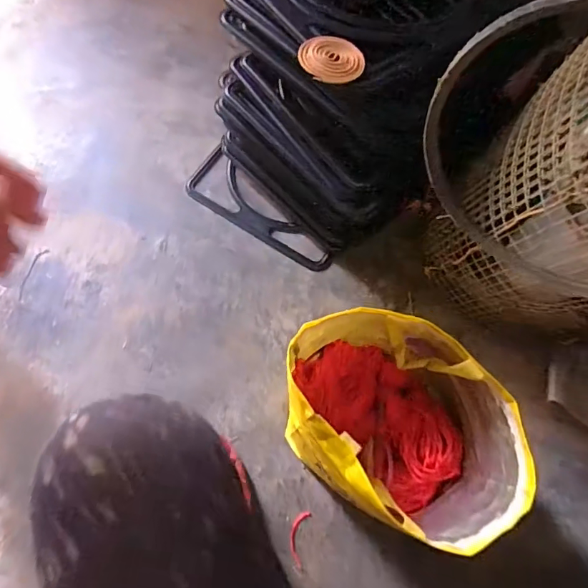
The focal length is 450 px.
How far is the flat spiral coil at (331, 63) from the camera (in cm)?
53.6
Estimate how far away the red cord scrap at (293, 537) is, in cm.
67.3
